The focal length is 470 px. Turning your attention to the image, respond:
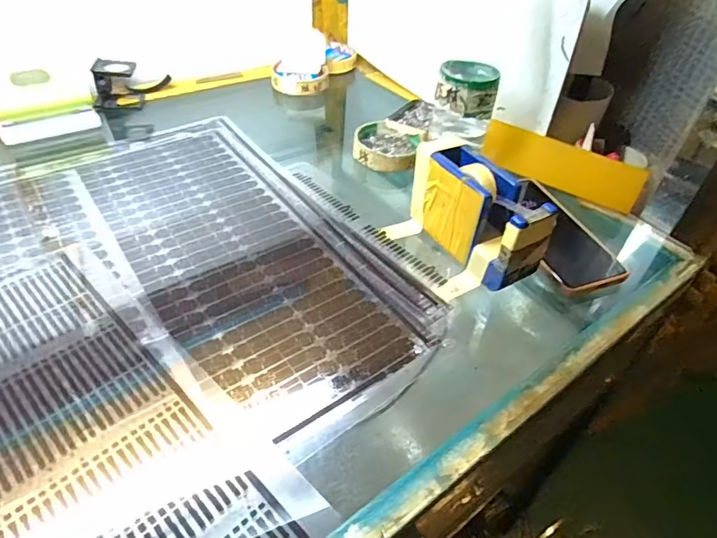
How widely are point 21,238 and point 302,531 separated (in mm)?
357

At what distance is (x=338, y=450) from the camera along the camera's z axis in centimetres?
30.2

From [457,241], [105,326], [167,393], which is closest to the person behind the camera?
[167,393]

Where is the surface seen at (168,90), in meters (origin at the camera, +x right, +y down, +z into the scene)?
(-0.267, -0.252, 0.689)

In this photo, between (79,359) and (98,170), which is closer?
(79,359)

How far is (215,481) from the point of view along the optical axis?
0.931ft

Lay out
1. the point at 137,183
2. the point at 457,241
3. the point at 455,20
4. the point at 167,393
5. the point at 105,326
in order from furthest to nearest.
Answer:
1. the point at 455,20
2. the point at 137,183
3. the point at 457,241
4. the point at 105,326
5. the point at 167,393

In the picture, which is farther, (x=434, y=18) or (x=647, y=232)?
(x=434, y=18)

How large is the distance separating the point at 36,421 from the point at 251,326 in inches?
5.57

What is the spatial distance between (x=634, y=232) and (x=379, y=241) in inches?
12.10

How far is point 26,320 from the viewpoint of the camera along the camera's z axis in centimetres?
36.8

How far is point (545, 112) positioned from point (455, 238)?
0.742 feet

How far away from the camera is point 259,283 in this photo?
40.5 cm

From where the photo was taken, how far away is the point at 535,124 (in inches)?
21.76

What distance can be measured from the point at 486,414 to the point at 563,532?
0.892 metres

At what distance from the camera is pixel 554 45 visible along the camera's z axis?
1.602 feet

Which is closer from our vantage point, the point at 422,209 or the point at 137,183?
the point at 422,209

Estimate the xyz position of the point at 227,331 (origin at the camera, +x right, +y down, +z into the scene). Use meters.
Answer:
(-0.098, 0.047, 0.365)

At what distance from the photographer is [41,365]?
0.340m

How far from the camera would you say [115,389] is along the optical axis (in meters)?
0.326

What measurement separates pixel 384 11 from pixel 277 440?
662 mm

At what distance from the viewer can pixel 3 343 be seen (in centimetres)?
35.2

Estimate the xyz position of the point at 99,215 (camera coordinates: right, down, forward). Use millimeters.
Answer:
(-243, -51, 465)
